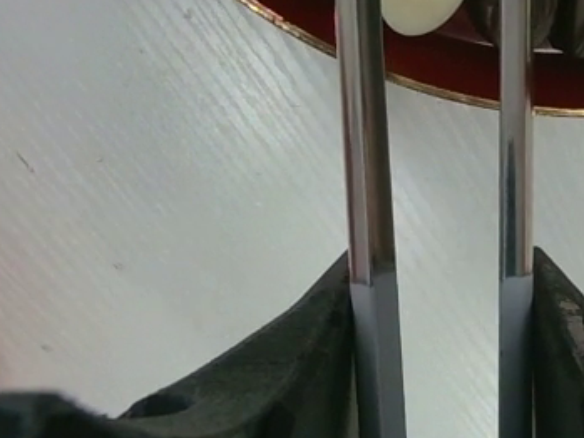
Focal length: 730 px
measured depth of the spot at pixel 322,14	184 millimetres.
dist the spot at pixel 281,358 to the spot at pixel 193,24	143 millimetres.
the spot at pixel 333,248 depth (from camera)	246 millimetres.
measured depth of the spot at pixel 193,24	211 millimetres.
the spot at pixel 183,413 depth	72 millimetres.
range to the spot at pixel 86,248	252 millimetres.
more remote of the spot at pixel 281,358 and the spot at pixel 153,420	The spot at pixel 281,358.
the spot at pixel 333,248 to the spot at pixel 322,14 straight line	87 millimetres.
